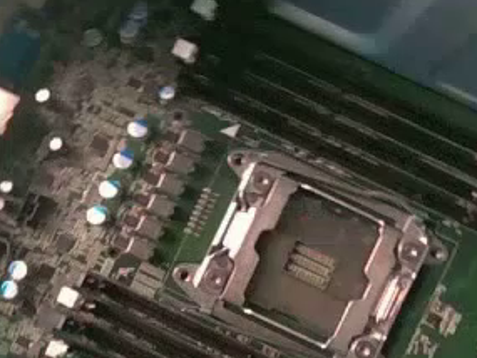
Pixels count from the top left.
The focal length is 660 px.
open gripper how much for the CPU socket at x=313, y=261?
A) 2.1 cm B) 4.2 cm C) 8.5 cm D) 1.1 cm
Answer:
C
